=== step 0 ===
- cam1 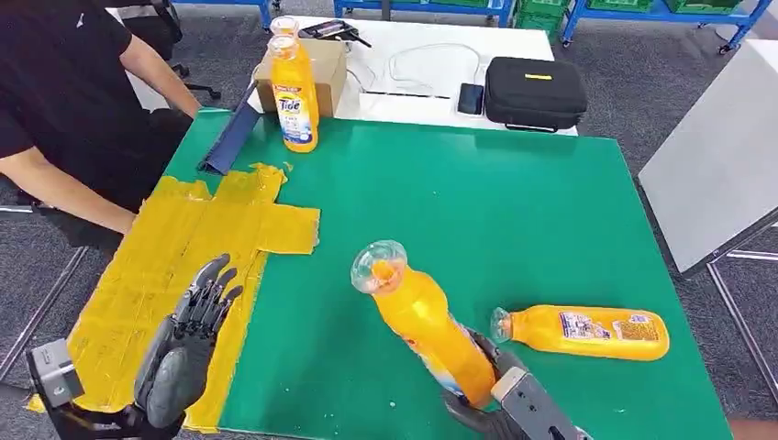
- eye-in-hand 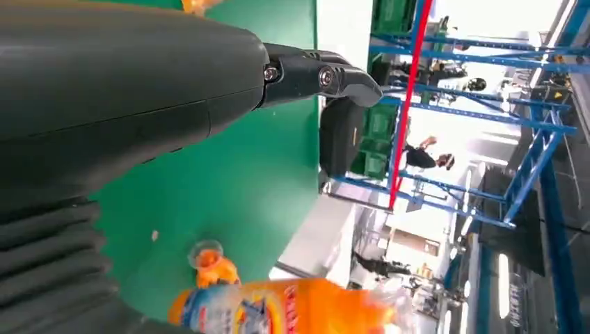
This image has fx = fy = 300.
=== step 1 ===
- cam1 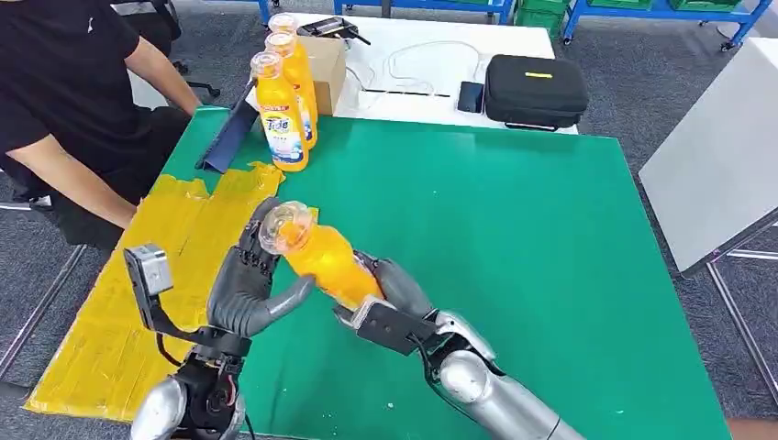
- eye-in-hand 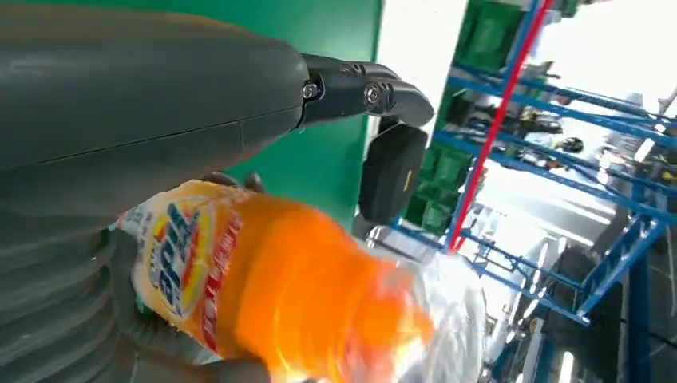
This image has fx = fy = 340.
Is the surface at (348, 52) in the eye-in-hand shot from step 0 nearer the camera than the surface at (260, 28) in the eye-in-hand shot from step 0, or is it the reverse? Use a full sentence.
The closer one is the surface at (260, 28) in the eye-in-hand shot from step 0.
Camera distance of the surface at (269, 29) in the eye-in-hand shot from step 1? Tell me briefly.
Approximately 45.6 cm.
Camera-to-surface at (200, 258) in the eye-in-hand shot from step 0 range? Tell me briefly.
It's roughly 53.0 cm from the lens.
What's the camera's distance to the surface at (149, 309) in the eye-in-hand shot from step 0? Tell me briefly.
About 47.9 cm.
